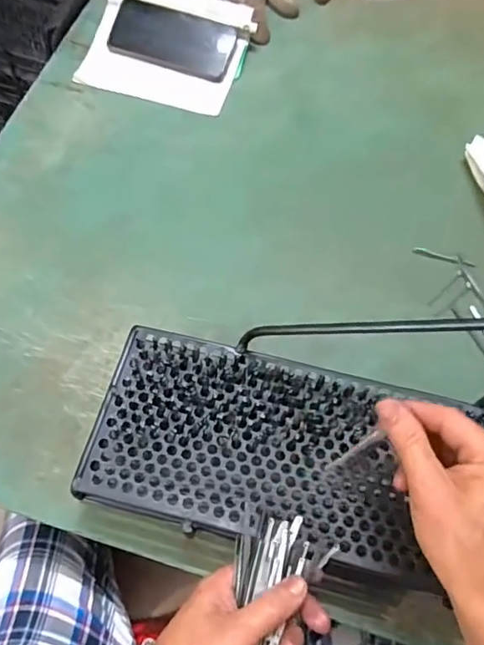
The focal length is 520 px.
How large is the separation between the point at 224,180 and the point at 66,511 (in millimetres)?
399

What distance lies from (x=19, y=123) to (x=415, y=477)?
601 mm

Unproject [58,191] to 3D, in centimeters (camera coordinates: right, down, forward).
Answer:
(-21.5, -15.4, 60.9)

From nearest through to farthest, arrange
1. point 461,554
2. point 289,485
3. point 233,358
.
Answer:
point 461,554, point 289,485, point 233,358

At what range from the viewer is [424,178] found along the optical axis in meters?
0.61

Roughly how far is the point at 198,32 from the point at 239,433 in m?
0.56

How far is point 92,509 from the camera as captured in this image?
0.44 meters

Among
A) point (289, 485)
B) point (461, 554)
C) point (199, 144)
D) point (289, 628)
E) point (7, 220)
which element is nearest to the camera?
point (461, 554)

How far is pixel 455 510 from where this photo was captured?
29.1 centimetres

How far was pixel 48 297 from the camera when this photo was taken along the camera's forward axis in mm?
540

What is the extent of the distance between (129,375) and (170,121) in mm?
381

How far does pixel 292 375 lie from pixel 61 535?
30.5cm

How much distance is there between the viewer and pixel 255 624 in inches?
12.44

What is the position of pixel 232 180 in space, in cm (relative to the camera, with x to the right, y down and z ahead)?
(-1.1, -17.0, 62.1)

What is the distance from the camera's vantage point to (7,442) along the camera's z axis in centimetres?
47.2

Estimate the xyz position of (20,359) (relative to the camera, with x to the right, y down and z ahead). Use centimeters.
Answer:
(-21.6, 3.6, 50.5)

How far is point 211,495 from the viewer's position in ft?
1.27

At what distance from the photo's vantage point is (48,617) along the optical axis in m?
0.47

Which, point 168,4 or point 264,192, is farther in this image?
point 168,4

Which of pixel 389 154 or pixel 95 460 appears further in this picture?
pixel 389 154

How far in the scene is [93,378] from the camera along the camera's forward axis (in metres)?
0.50

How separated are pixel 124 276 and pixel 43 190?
0.509 feet
